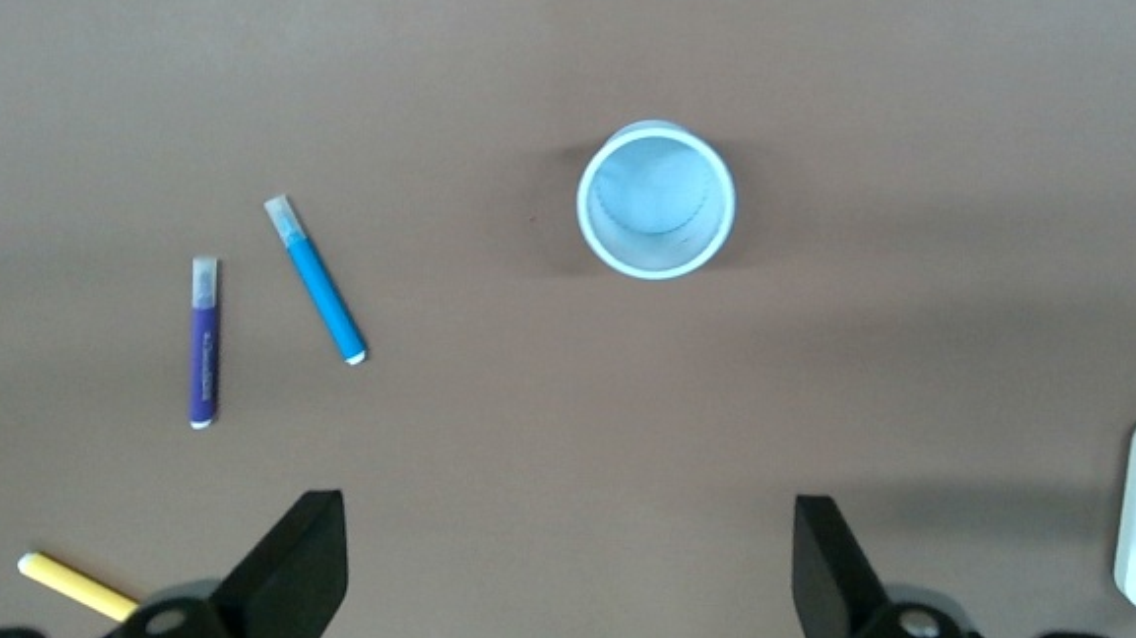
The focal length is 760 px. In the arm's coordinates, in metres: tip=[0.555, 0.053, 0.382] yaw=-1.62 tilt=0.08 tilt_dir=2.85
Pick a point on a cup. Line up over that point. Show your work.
Cup: pixel (656, 199)
Going straight down, the gripper lands at: (618, 218)
Gap right in the image ≈ 0.026 m
Gap up in the image ≈ 0.011 m
Image right, in the arm's axes = (cos(yaw), sin(yaw)) = (cos(-1.62), sin(-1.62)) = (-0.049, -0.999)
Image up, in the arm's axes = (-sin(yaw), cos(yaw)) = (0.999, -0.049)
Move = gap right × image right + gap up × image up = 0.026 × (-0.049, -0.999) + 0.011 × (0.999, -0.049) = (0.010, -0.027) m
Target = tip + move = (0.555, 0.053) + (0.010, -0.027) = (0.565, 0.026) m
Distance to move = √(0.010² + (-0.027)²) = 0.029 m
Lined up already (within 0.02 m)? 0.029 ≥ 0.02, so no
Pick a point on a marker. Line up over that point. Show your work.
Marker: pixel (302, 253)
Going straight down, the gripper lands at: (618, 218)
Gap right in the image ≈ -0.227 m
Gap up in the image ≈ -0.024 m
Image right, in the arm's axes = (cos(yaw), sin(yaw)) = (cos(-1.62), sin(-1.62)) = (-0.049, -0.999)
Image up, in the arm's axes = (-sin(yaw), cos(yaw)) = (0.999, -0.049)
Move = gap right × image right + gap up × image up = -0.227 × (-0.049, -0.999) + (-0.024) × (0.999, -0.049) = (-0.013, 0.228) m
Target = tip + move = (0.555, 0.053) + (-0.013, 0.228) = (0.542, 0.281) m
Distance to move = √((-0.013)² + 0.228²) = 0.228 m
Lined up already (within 0.02 m)? 0.228 ≥ 0.02, so no
